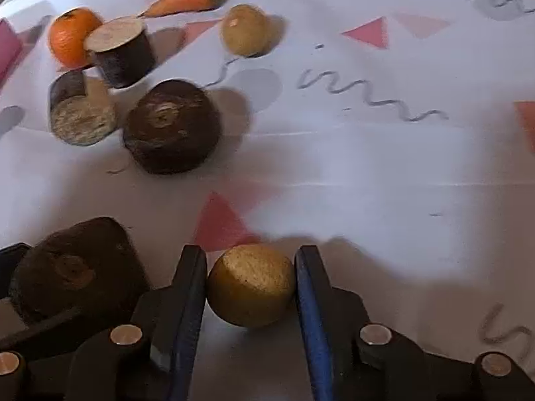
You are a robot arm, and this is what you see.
To bring the dark round fruit located at x=171, y=132 to the horizontal middle of the image, push it to the right.
Measured against the dark round fruit located at x=171, y=132, the tan fruit located at x=252, y=279 falls to the right in the image.
To place the dark round fruit located at x=171, y=132 at the patterned cloth located at x=517, y=99, the robot would have to move it horizontally to the right in the image.
